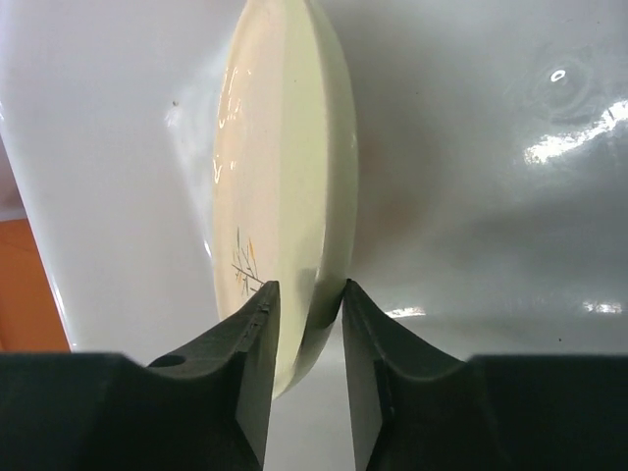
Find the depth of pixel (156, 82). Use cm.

31.3 centimetres

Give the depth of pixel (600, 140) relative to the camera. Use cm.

13.8 centimetres

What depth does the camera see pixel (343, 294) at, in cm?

12.8 centimetres

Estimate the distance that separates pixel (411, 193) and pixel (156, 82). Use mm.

237 millimetres

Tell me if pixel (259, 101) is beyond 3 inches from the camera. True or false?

true

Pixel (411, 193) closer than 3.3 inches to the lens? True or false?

false

